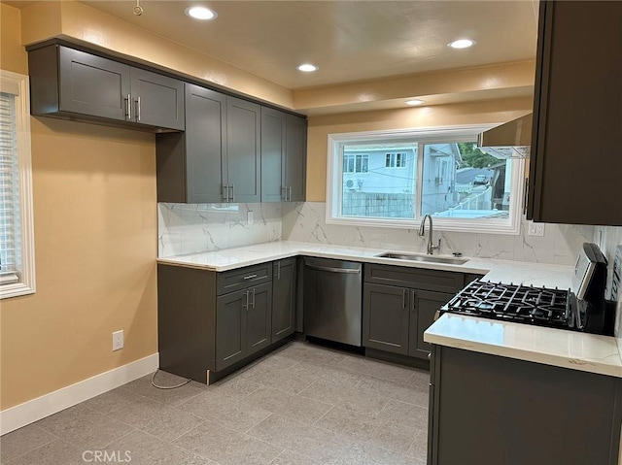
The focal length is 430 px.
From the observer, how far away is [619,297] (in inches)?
63.0

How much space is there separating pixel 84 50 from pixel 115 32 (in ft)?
0.70

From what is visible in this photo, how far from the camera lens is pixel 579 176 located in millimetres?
1415

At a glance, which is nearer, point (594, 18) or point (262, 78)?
point (594, 18)

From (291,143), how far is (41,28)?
7.86ft

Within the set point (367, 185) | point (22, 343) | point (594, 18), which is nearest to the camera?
point (594, 18)

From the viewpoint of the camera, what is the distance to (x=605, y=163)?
1372mm

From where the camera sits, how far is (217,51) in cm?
310

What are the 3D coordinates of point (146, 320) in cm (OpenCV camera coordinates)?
(-130, 70, 335)

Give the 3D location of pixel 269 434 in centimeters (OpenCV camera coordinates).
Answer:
(-25, 121, 255)

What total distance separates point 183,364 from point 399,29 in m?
2.84

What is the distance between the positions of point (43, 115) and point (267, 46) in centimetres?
147

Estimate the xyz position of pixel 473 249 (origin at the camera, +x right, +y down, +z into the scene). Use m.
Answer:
(1.46, 0.15, 3.83)

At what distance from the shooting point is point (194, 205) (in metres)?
3.70

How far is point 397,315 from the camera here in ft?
11.8

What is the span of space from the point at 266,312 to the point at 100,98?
6.72 ft

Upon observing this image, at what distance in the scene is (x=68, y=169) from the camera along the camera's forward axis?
274 cm

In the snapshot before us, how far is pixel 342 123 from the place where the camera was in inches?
173

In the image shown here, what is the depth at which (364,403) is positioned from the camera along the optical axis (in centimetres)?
296

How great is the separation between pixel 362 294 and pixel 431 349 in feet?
6.53

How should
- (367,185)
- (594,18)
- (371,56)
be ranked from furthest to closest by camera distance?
1. (367,185)
2. (371,56)
3. (594,18)

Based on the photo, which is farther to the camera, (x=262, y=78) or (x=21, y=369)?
(x=262, y=78)
